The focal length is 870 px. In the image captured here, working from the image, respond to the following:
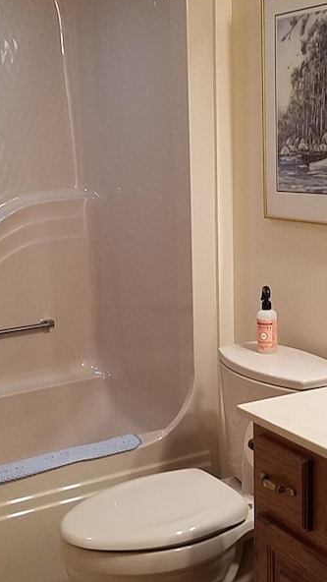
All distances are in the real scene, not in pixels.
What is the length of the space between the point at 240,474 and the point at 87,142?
1.53 m

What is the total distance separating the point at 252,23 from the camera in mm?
2528

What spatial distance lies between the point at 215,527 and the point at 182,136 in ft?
4.00

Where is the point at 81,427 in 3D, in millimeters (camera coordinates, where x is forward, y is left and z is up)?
(3278, 310, -513)

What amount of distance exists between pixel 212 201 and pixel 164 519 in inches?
41.4

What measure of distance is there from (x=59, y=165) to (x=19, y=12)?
56 cm

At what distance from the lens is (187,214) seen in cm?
269

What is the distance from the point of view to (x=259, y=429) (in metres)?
1.71

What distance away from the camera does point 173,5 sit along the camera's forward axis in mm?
2638

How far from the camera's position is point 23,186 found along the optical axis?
3.28 meters

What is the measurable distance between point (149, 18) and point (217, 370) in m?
1.14

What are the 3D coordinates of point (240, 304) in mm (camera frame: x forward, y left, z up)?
(2763, -244, -43)

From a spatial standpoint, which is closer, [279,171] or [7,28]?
[279,171]

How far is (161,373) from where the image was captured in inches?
118

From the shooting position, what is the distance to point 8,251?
128 inches

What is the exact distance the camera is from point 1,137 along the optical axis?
10.5ft

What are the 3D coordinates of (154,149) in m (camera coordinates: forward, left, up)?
(2.88, 0.03, 0.46)

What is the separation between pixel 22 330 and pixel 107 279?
37 centimetres

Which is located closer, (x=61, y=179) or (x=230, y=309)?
(x=230, y=309)

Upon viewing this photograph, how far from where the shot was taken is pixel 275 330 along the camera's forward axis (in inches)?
92.4
